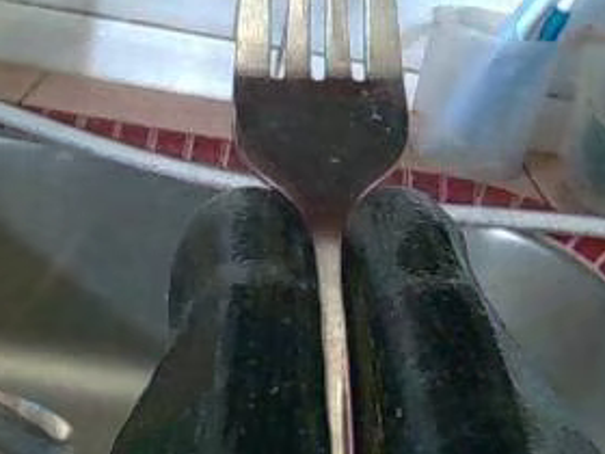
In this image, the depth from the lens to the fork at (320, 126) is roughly 0.12m.
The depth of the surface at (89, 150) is 0.43m.
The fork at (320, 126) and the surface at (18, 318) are 0.39m apart.
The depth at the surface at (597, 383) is 0.40m.
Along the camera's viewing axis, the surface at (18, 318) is 0.47m out.
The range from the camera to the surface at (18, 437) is 0.45m.
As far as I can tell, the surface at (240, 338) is 0.07m from the camera.
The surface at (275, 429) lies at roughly 0.06m from the camera.
